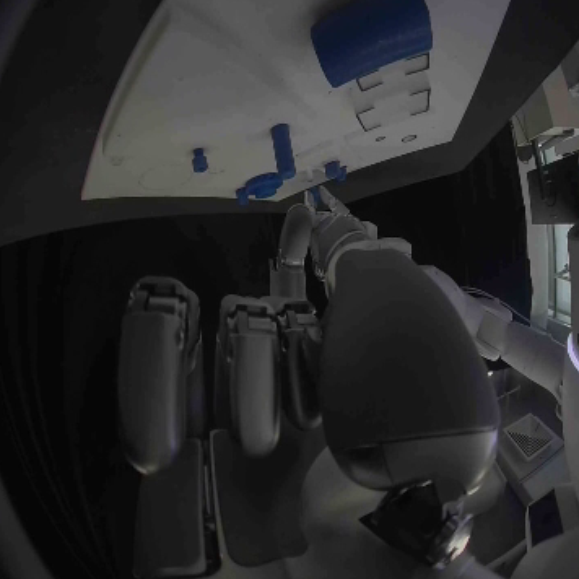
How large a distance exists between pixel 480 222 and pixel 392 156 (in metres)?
1.133

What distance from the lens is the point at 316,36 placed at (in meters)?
0.082

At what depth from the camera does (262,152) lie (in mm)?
213

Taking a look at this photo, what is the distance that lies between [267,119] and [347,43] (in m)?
0.091

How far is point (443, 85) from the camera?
13.9 centimetres

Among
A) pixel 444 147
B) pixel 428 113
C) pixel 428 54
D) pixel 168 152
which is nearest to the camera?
pixel 428 54

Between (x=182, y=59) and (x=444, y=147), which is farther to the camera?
(x=444, y=147)

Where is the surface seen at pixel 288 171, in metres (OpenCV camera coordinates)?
(-0.002, -0.079, 0.174)

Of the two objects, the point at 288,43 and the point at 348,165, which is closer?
the point at 288,43

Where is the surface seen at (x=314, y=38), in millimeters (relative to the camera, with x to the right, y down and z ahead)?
(9, -103, 83)

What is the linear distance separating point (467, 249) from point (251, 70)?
1.425 metres

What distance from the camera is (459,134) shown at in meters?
0.261

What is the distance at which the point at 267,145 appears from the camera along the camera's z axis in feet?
0.648

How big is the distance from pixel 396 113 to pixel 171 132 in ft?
0.621

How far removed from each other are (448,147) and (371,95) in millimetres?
328

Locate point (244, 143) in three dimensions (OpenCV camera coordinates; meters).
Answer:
(-0.044, -0.106, 0.183)

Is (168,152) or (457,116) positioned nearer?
(168,152)

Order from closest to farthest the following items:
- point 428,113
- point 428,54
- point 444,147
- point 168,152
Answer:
point 428,54
point 168,152
point 428,113
point 444,147

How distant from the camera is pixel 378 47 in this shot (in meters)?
0.075

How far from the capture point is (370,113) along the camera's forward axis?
157 millimetres

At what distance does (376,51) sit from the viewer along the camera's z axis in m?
0.076

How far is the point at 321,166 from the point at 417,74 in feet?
0.697

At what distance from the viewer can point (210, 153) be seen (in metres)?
0.181
